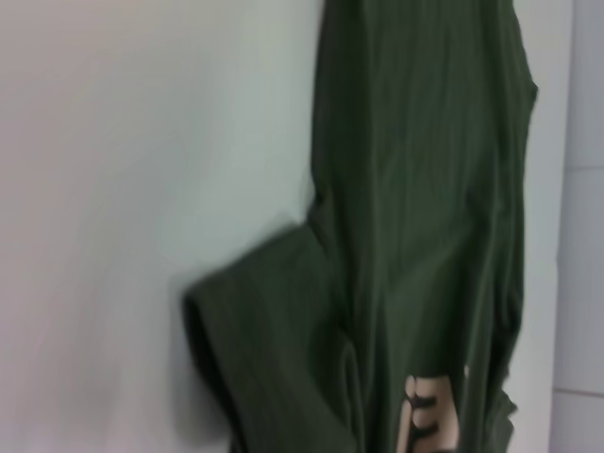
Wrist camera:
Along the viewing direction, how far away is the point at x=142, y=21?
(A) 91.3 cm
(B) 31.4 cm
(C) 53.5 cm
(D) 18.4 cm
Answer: D
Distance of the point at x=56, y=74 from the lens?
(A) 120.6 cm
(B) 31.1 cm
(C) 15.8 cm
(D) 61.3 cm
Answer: C
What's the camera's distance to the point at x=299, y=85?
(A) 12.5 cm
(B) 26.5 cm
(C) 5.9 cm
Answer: B
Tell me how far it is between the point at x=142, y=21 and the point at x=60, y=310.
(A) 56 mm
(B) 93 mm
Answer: B
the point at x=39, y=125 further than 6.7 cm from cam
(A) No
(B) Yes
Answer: B
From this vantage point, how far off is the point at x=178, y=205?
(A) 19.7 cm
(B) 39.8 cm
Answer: A
